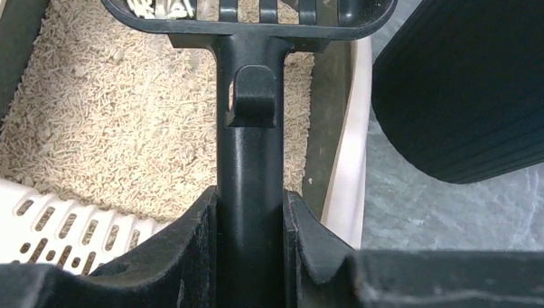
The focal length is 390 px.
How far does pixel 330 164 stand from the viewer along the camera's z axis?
30.3 cm

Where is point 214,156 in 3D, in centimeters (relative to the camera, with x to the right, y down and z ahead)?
(-4.7, 0.2, 32.0)

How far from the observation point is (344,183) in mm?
257

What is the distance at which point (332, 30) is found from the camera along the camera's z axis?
0.127 meters

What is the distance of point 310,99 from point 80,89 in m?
0.198

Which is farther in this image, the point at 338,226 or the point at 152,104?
the point at 152,104

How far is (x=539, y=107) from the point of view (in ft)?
0.911

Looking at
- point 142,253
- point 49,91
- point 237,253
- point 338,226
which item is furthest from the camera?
point 49,91

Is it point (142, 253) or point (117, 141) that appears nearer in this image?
point (142, 253)

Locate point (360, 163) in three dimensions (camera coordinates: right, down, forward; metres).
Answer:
(0.059, 0.006, 0.264)

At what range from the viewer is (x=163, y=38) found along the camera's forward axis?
0.349 metres

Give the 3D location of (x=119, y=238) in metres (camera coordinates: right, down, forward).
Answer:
(-0.085, 0.047, 0.219)

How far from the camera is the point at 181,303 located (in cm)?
7.6

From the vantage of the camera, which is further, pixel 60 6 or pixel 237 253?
pixel 60 6

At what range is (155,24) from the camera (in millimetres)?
122

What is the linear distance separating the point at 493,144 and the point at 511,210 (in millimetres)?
145

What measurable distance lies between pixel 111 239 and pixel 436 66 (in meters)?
0.285

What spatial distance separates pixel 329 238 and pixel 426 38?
0.300 m

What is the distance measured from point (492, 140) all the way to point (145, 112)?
0.285 metres

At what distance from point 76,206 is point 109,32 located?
16.5 cm

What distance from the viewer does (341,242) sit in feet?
0.311

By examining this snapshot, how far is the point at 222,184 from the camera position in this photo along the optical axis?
0.125 meters

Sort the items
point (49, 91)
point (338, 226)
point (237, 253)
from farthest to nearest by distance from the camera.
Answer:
point (49, 91), point (338, 226), point (237, 253)
